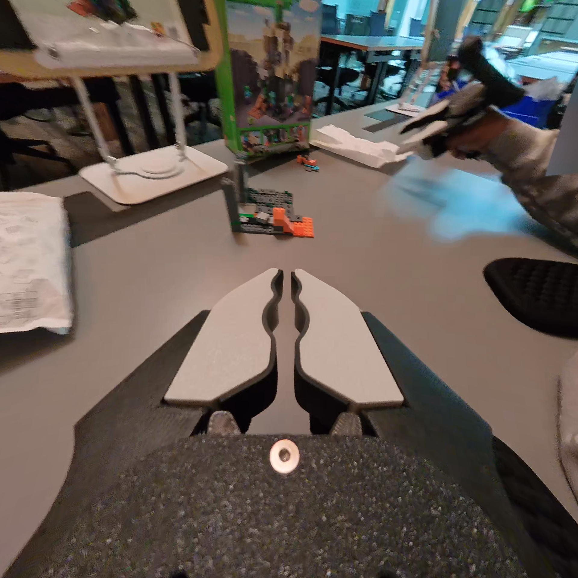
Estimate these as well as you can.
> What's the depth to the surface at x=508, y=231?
44.7 centimeters
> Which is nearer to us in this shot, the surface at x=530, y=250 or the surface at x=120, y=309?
the surface at x=120, y=309
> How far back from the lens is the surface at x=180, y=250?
33.6 centimeters
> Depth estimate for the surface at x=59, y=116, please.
239.8 centimeters
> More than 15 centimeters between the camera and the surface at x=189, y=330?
no
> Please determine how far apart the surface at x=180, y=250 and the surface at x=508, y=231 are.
56.8 centimeters
